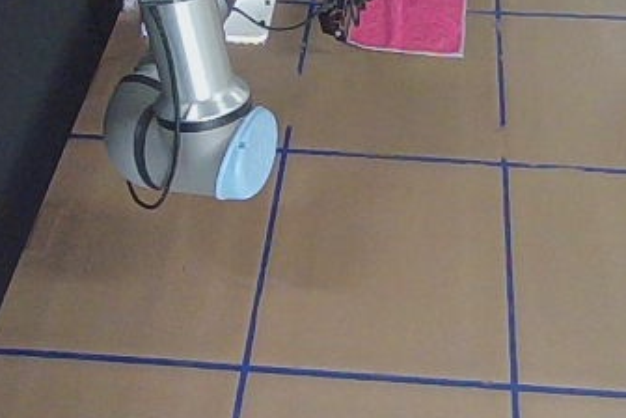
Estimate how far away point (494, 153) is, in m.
1.255
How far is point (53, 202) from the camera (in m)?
1.189
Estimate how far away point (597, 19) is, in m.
1.455
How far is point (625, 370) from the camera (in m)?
1.024
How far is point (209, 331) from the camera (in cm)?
105.8
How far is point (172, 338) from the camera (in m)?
1.051
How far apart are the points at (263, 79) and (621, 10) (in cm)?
77.6
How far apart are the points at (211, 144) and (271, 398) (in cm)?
41.0
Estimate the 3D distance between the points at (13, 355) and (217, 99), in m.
0.560
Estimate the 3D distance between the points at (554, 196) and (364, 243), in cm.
34.2
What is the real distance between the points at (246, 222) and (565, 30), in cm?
77.7
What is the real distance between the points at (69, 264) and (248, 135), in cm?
50.8
